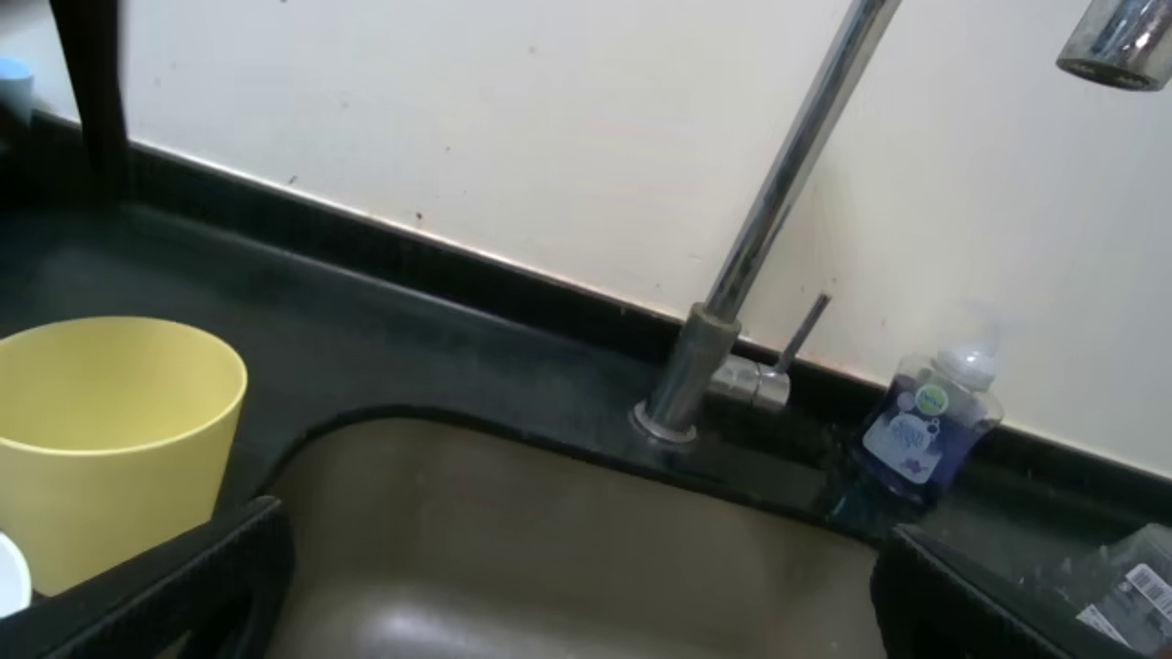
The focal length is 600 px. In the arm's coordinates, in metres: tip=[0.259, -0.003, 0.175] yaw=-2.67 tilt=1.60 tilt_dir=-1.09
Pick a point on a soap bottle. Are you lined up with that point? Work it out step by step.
Soap bottle: pixel (934, 412)
Where the gripper would land if lowered vertically: below the picture
Error right in the picture: about 0.292 m
Error up in the picture: about 0.299 m
Picture right, in the arm's axes = (cos(yaw), sin(yaw)) = (cos(-2.67), sin(-2.67)) = (-0.891, -0.454)
Picture up, in the arm's axes = (-sin(yaw), cos(yaw)) = (0.454, -0.891)
Move = error right * picture right + error up * picture up = 0.292 * (-0.891, -0.454) + 0.299 * (0.454, -0.891) = (-0.124, -0.399) m
Goal = tip + move = (0.259, -0.003) + (-0.124, -0.399) = (0.135, -0.402) m
Length of the move = sqrt((-0.124)^2 + (-0.399)^2) = 0.418 m
Lined up (within 0.02 m)? 0.418 >= 0.02, so no
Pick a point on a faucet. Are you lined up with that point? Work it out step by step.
Faucet: pixel (770, 218)
Where the gripper would land if lowered vertically: below the picture
Error right in the picture: about 0.111 m
Error up in the picture: about 0.289 m
Picture right, in the arm's axes = (cos(yaw), sin(yaw)) = (cos(-2.67), sin(-2.67)) = (-0.891, -0.454)
Picture up, in the arm's axes = (-sin(yaw), cos(yaw)) = (0.454, -0.891)
Move = error right * picture right + error up * picture up = 0.111 * (-0.891, -0.454) + 0.289 * (0.454, -0.891) = (0.032, -0.308) m
Goal = tip + move = (0.259, -0.003) + (0.032, -0.308) = (0.291, -0.311) m
Length of the move = sqrt(0.032^2 + (-0.308)^2) = 0.310 m
Lined up (within 0.02 m)? 0.310 >= 0.02, so no
